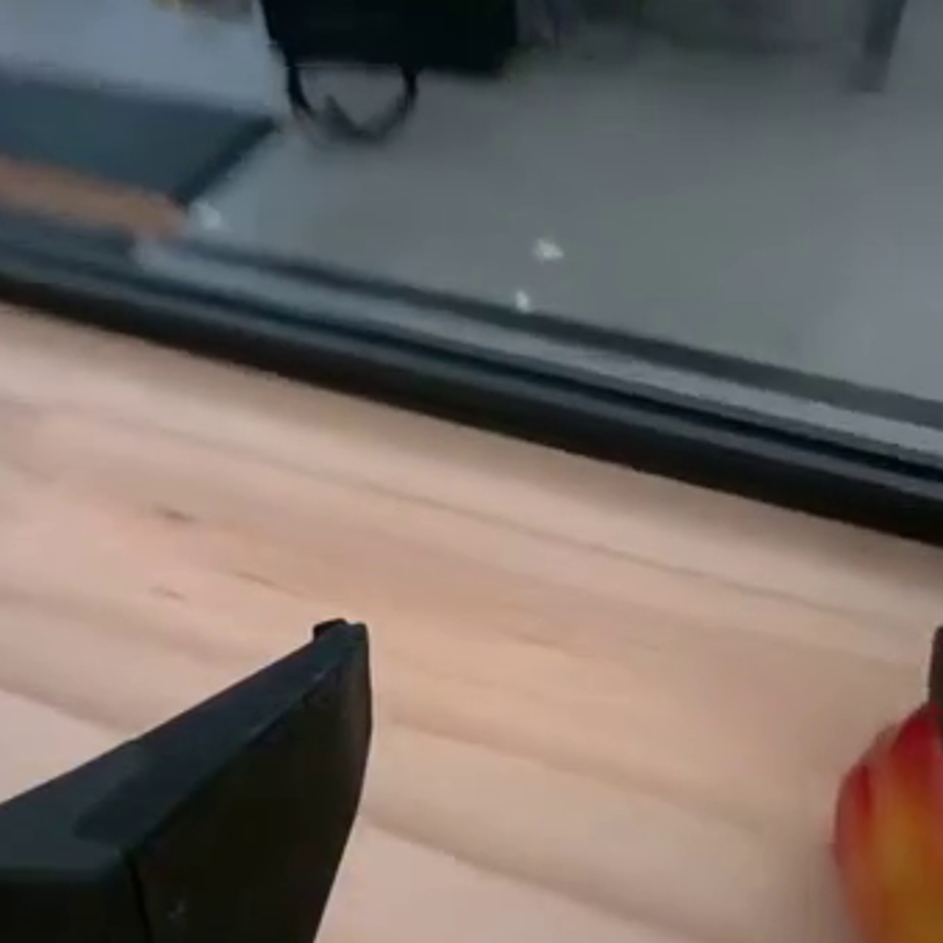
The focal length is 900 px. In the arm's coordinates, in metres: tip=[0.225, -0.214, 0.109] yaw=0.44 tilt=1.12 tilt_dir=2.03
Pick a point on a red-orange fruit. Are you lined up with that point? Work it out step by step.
Red-orange fruit: pixel (936, 861)
Where the gripper would land, going straight down: (650, 938)
Offset right in the picture ≈ 0.057 m
Offset up in the picture ≈ 0.009 m
Picture right, in the arm's axes = (cos(yaw), sin(yaw)) = (cos(0.44), sin(0.44)) = (0.905, 0.426)
Picture up, in the arm's axes = (-sin(yaw), cos(yaw)) = (-0.426, 0.905)
Move = offset right · picture right + offset up · picture up = 0.057 · (0.905, 0.426) + 0.009 · (-0.426, 0.905) = (0.048, 0.032) m
New position = tip + move = (0.225, -0.214) + (0.048, 0.032) = (0.273, -0.182) m
Distance to move = √(0.048² + 0.032²) = 0.058 m
Lined up (within 0.02 m)? 0.058 ≥ 0.02, so no
